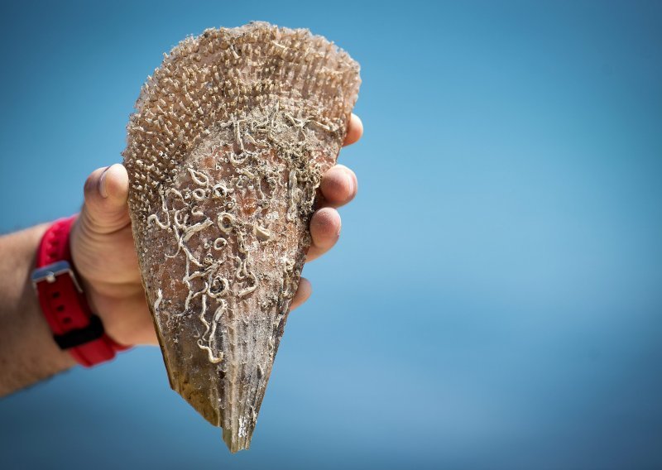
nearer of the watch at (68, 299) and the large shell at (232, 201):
the large shell
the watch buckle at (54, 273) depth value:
0.461 m
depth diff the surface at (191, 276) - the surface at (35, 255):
-0.110 m
